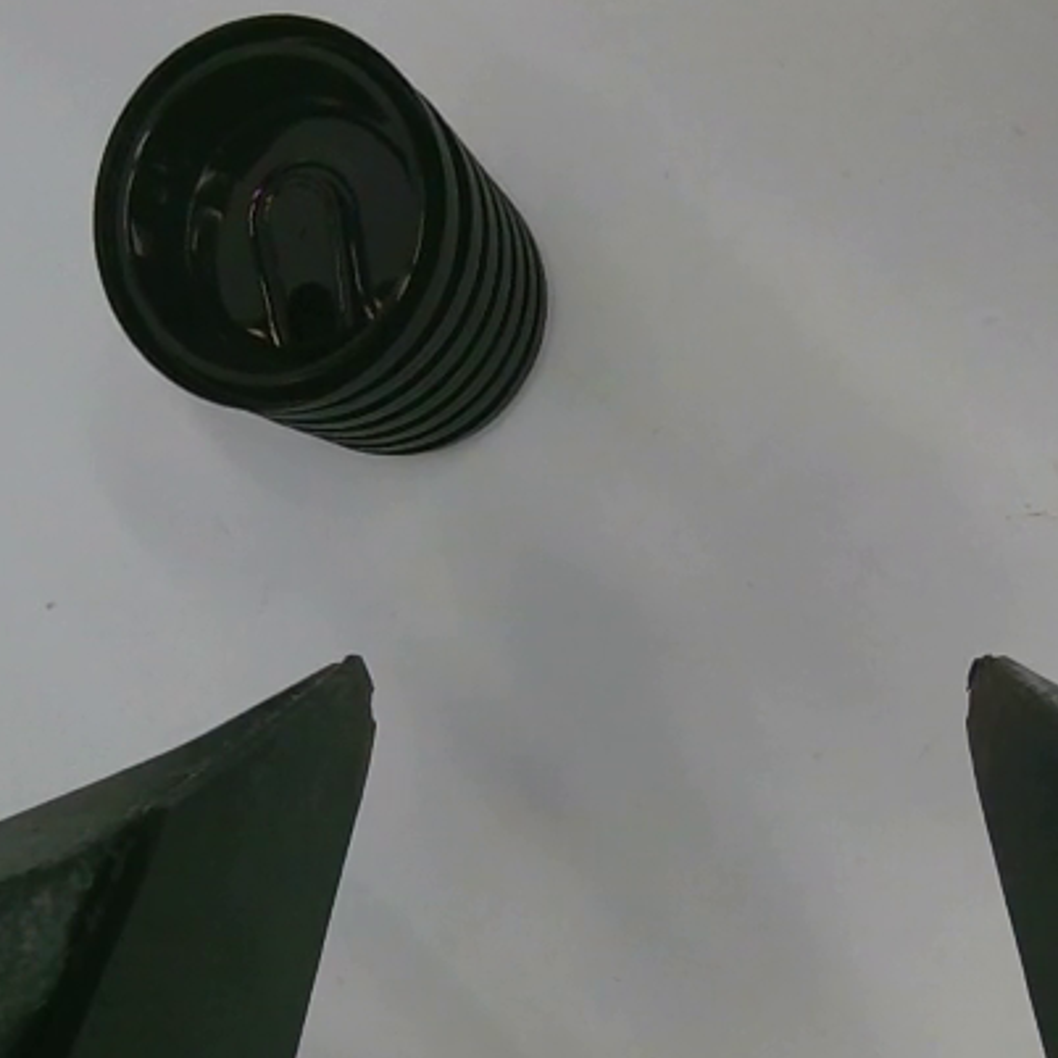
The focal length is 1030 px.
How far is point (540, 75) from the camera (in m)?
0.32
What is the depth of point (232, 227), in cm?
26.2
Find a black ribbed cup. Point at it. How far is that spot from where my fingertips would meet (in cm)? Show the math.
Where the fingertips would meet: pixel (664, 688), depth ~ 14.9 cm
Black ribbed cup: pixel (314, 261), depth ~ 25.4 cm
Ahead = object depth - fingertip depth = 25.4 - 14.9 = 10.5 cm
Right of the fingertips ~ -8.8 cm
Down from the fingertips ~ -9.3 cm
Straight-line distance = sqrt(ahead**2 + right**2 + down**2) = sqrt(10.5**2 + (-8.8)**2 + (-9.3)**2) = 16.6 cm
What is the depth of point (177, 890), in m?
0.09
